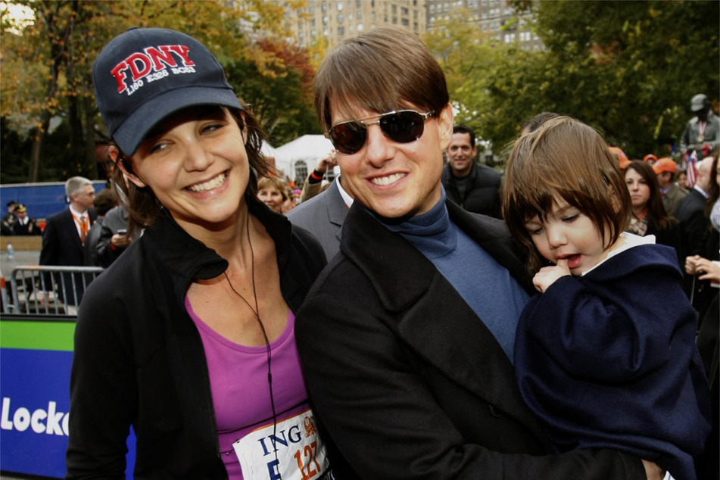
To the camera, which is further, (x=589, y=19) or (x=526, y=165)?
(x=589, y=19)

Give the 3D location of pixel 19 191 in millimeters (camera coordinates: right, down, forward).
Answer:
(-12489, -1790, 21531)

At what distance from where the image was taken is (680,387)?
1.73 m

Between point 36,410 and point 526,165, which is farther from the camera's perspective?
point 36,410

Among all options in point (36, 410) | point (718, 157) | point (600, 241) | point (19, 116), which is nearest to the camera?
point (600, 241)

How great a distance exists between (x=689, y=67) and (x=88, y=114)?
70.6ft

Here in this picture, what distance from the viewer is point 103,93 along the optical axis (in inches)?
71.9

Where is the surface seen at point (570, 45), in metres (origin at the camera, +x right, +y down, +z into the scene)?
(7.72, -7.15, 21.53)

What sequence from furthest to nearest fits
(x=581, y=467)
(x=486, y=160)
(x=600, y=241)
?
1. (x=486, y=160)
2. (x=600, y=241)
3. (x=581, y=467)

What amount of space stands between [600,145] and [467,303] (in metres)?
0.77

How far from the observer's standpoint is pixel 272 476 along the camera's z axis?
201cm

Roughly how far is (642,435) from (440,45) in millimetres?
63935

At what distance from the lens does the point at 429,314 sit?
1.72m

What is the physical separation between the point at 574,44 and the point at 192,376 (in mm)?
22418

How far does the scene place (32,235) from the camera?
1973 cm

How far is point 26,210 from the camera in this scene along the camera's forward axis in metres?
21.5

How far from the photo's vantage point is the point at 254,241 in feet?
7.63

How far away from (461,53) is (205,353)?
6321 centimetres

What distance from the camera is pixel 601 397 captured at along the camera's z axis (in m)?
1.69

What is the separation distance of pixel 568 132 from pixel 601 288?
57 centimetres

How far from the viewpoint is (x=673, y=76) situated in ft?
62.0

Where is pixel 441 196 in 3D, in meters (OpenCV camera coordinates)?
(0.28, -0.15, 2.03)

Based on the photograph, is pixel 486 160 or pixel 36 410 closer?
pixel 36 410
